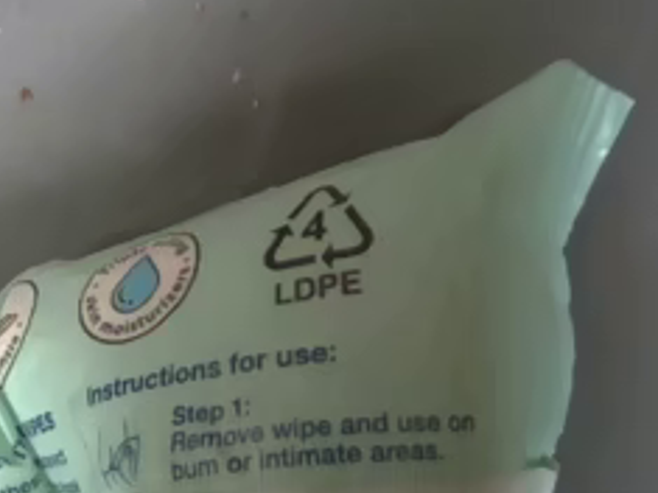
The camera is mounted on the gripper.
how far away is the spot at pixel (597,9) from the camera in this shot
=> 10.5 centimetres
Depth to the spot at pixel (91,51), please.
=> 12.5 centimetres
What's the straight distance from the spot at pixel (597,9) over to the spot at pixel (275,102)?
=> 3.9 centimetres
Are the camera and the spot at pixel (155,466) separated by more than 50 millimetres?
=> yes
